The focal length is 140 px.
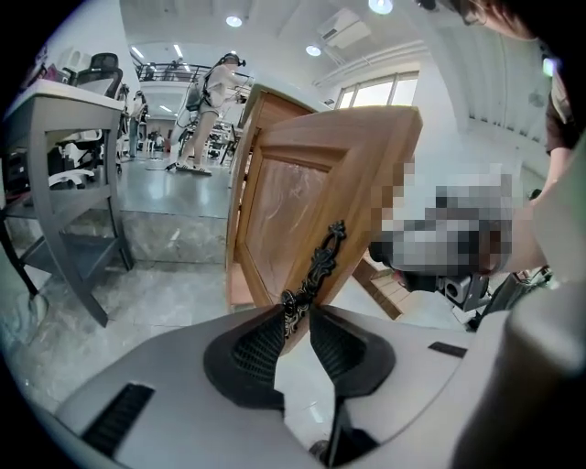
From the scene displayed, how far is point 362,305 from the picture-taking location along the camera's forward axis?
0.86 metres

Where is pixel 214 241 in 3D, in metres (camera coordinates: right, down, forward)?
(-0.444, 0.027, 0.707)

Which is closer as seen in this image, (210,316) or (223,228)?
(210,316)

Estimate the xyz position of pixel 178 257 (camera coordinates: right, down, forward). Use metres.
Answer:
(-0.661, 0.121, 0.646)

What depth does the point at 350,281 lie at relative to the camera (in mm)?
1063

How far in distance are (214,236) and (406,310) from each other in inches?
53.59

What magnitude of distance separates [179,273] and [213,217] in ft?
1.19

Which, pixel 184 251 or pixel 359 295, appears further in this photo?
pixel 359 295

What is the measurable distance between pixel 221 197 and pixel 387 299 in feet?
4.73

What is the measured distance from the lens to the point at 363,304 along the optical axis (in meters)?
0.87

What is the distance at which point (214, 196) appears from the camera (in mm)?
935

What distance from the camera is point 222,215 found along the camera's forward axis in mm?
721

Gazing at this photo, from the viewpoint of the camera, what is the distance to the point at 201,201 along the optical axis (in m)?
0.78

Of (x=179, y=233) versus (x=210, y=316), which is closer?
(x=210, y=316)

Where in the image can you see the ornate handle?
(323, 258)

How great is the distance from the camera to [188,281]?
0.60 m

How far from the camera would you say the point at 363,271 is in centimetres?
104.3

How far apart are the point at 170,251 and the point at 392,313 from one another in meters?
1.46
